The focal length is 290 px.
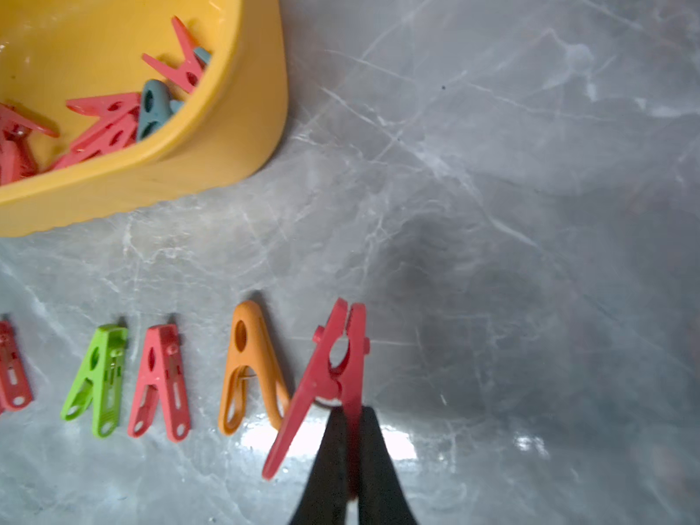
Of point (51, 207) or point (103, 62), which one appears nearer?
point (51, 207)

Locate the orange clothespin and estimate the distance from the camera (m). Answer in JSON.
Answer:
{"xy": [249, 364], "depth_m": 0.136}

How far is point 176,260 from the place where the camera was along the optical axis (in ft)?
0.543

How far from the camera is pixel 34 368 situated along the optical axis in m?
0.183

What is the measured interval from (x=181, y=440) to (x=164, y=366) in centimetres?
3.7

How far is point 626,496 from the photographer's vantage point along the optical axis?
11.9 cm

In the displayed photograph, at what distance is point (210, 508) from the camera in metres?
0.153

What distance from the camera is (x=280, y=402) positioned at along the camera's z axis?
0.467 feet

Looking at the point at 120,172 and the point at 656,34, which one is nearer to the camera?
the point at 120,172

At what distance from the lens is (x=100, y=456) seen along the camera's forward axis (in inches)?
6.65

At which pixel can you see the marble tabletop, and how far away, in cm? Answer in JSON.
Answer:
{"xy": [548, 228], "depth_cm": 12.9}

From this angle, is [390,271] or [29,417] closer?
[390,271]

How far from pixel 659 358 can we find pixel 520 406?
54mm

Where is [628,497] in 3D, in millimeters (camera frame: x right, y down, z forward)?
(108, 85, 119)

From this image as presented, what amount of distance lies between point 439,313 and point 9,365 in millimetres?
259

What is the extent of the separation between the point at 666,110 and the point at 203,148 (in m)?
0.187

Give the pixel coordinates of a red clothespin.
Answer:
(332,364)

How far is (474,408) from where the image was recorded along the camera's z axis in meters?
0.131

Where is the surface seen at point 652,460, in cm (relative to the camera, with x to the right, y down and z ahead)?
(11.6, 7.1, 11.8)

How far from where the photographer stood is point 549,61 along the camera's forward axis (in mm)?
133
